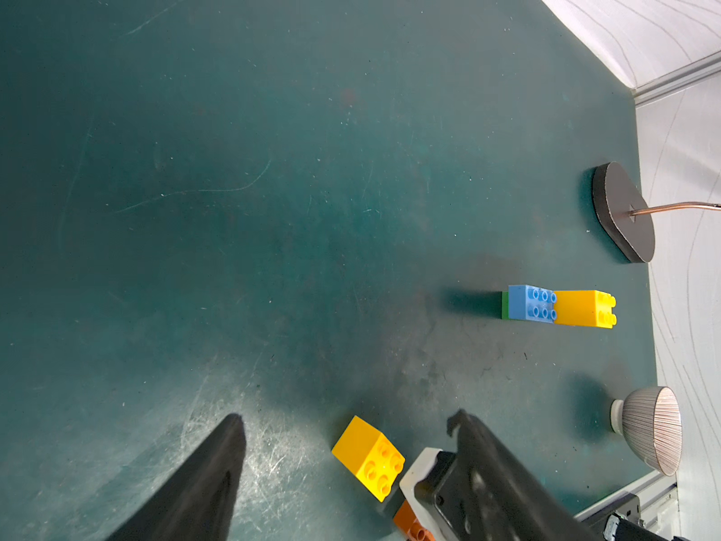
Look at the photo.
Query: Say which is nearer to the lens: the point at column 588, row 342 or the point at column 422, row 469. Answer in a sentence.
Result: Of the point at column 588, row 342 and the point at column 422, row 469, the lower depth value goes to the point at column 422, row 469.
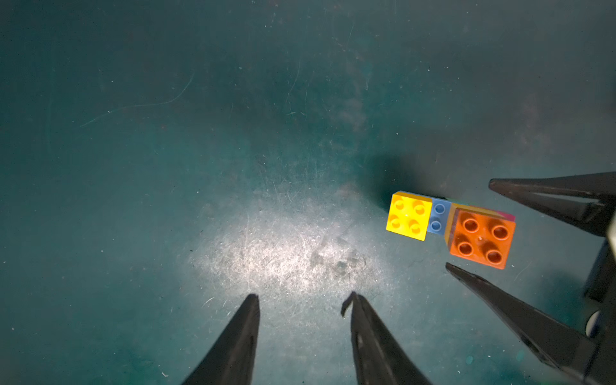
Query: Say which is nearer to the lens: the point at column 251, row 213 or the point at column 471, row 339. Answer in a sentence.
Result: Of the point at column 251, row 213 and the point at column 471, row 339, the lower depth value goes to the point at column 251, row 213.
